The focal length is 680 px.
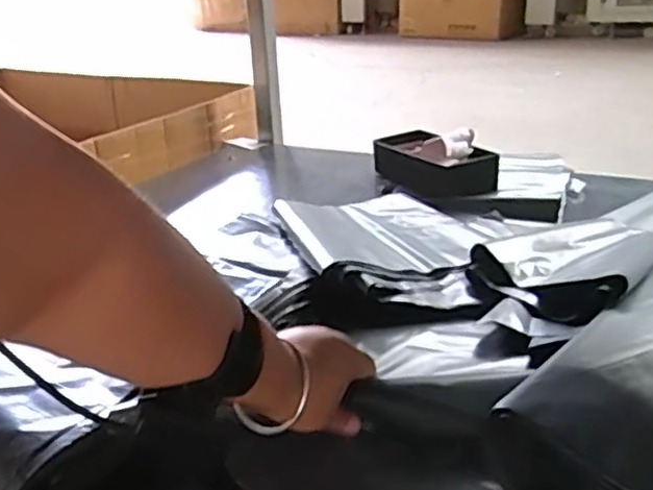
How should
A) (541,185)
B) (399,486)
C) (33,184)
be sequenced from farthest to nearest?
(541,185) → (399,486) → (33,184)

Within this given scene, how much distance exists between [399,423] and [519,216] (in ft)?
1.66

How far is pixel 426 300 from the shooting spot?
0.74 meters

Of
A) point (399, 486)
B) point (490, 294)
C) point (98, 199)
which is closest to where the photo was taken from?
point (98, 199)

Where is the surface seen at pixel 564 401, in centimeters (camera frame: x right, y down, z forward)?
(16.7, 11.0, 47.9)

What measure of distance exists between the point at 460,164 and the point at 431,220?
5.91 inches

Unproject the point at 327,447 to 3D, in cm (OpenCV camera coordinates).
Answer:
(0.1, 16.2, 54.3)

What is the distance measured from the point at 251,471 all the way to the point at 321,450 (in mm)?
59

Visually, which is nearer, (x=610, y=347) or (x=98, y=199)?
(x=98, y=199)

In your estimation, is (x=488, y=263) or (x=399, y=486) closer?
(x=399, y=486)

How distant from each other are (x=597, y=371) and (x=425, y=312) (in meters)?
0.22

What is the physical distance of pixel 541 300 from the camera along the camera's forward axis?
2.343 feet

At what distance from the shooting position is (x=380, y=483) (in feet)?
1.69

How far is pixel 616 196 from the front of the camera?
3.485 feet

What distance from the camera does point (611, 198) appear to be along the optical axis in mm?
1060

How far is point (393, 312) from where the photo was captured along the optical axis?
71.6 centimetres

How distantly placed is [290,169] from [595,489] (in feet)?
3.22

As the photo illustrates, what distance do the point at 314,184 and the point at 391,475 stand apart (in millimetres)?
804

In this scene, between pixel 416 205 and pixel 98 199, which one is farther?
pixel 416 205

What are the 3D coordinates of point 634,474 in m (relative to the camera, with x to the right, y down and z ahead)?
(0.194, 0.144, 0.431)

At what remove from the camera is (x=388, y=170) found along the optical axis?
1.17 meters

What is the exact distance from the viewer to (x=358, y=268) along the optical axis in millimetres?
738

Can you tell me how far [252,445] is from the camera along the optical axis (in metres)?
0.54
